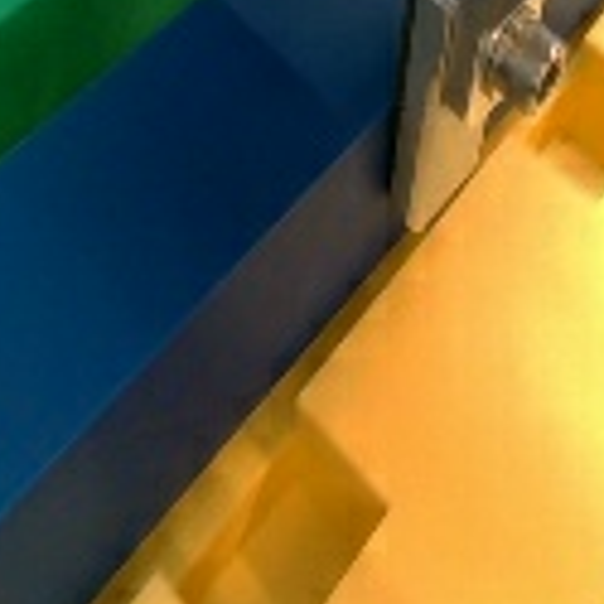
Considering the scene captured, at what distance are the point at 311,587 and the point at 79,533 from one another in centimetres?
5.5

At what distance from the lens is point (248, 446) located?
145 millimetres

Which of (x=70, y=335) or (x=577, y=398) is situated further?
(x=577, y=398)

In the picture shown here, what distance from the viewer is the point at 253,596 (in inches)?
5.87

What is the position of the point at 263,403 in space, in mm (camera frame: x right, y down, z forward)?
(-7, 15, 148)

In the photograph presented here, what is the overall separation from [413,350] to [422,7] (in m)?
0.054

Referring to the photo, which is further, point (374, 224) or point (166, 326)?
point (374, 224)

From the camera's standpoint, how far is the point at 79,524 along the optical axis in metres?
0.108

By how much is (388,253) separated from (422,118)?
4.3 centimetres

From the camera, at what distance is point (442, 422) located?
138 millimetres

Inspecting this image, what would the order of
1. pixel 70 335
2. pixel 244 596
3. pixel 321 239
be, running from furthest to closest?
1. pixel 244 596
2. pixel 321 239
3. pixel 70 335

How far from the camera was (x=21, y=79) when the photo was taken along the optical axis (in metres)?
0.154

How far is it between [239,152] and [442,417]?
0.173ft

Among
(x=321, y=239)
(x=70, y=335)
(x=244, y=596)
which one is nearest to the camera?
(x=70, y=335)

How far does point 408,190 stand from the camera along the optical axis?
0.127m

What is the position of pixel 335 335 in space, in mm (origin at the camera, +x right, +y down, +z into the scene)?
(7, 5, 150)

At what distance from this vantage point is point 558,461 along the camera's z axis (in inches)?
5.29

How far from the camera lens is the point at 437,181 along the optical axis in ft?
0.420

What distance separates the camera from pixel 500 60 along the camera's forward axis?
0.351 ft

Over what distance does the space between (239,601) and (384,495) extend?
0.036 meters

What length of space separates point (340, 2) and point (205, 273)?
1.91 inches

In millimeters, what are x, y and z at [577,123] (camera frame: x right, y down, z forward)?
(72, -35, 195)

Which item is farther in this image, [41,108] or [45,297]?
[41,108]
